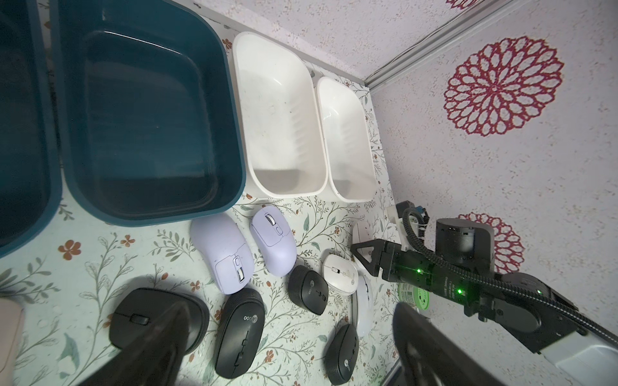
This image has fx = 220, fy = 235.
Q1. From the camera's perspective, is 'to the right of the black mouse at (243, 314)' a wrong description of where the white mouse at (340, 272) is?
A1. no

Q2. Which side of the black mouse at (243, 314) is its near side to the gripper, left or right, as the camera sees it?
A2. right

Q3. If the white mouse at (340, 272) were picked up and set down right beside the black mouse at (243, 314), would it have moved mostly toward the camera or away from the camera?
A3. toward the camera

